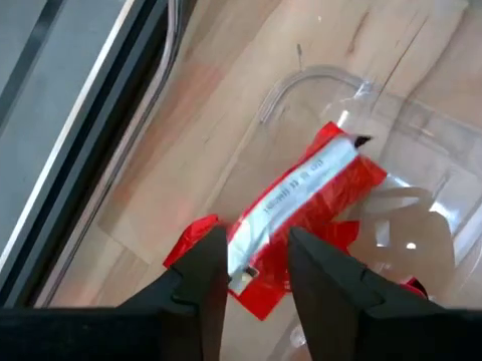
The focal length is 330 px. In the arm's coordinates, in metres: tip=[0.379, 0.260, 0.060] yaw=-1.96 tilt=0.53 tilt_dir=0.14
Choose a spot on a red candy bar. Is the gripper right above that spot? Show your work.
Red candy bar: pixel (306, 215)
Going straight down, the gripper lands at: (264, 238)
Error right in the image ≈ 0.015 m
Error up in the image ≈ 0.008 m
Image right, in the arm's axes = (cos(yaw), sin(yaw)) = (cos(-1.96), sin(-1.96)) = (-0.379, -0.925)
Image up, in the arm's axes = (-sin(yaw), cos(yaw)) = (0.925, -0.379)
Move = error right × image right + error up × image up = 0.015 × (-0.379, -0.925) + 0.008 × (0.925, -0.379) = (0.002, -0.017) m
Goal = tip + move = (0.379, 0.260) + (0.002, -0.017) = (0.381, 0.243) m
Distance to move = √(0.002² + (-0.017)²) = 0.017 m
Lined up (within 0.02 m)? 0.017 < 0.02, so yes
